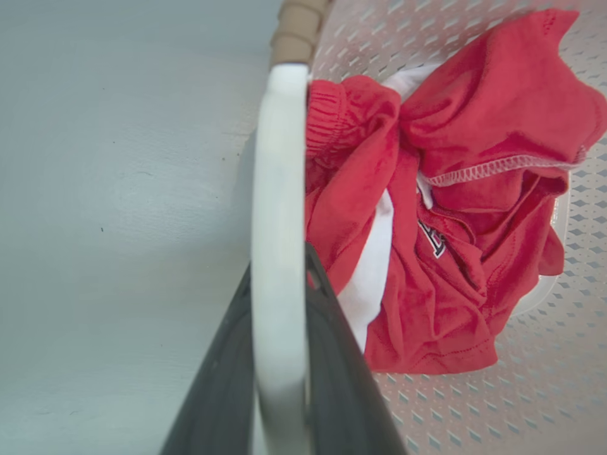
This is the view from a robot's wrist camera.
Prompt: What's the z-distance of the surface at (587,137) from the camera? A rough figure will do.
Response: Roughly 15cm from the viewpoint.

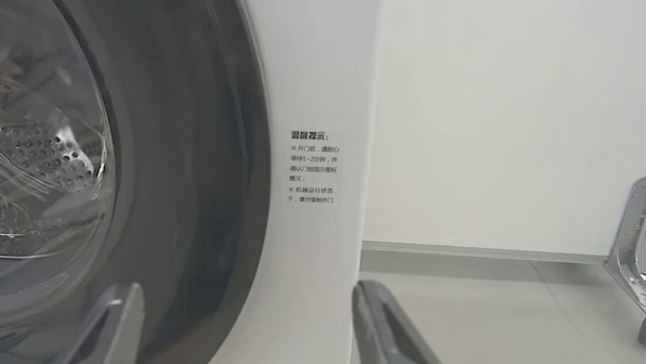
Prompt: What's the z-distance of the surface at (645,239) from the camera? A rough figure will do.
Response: Roughly 110cm from the viewpoint.

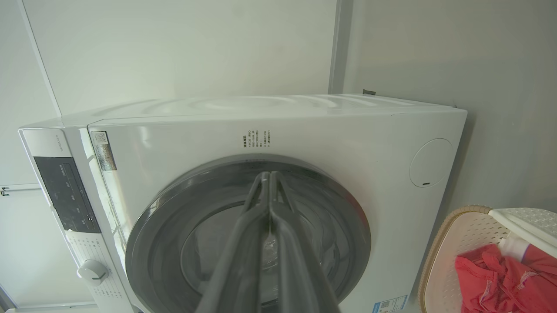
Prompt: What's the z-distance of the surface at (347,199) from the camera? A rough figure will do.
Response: Roughly 44cm from the viewpoint.

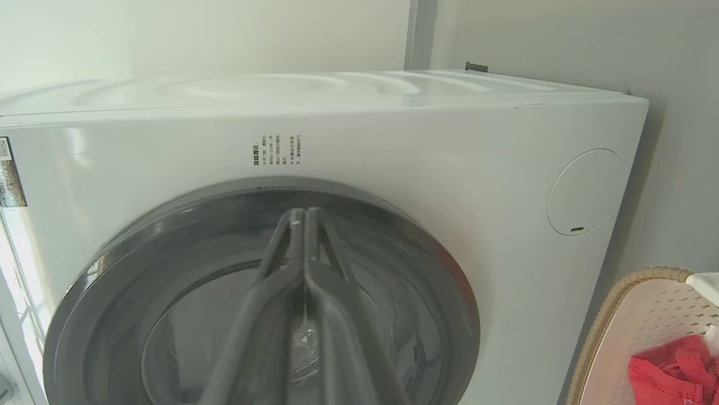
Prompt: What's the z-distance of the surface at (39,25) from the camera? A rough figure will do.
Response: Roughly 74cm from the viewpoint.

